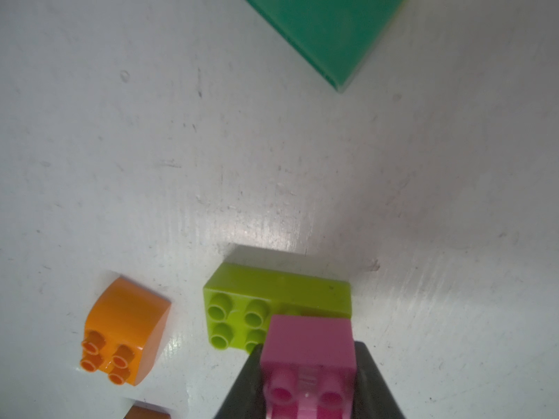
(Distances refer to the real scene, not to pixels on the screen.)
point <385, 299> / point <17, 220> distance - 7.3 inches.
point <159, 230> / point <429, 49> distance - 4.9 inches.
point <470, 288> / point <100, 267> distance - 7.1 inches.
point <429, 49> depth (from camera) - 2.8 inches.
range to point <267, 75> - 3.2 inches.
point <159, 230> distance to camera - 4.5 inches.
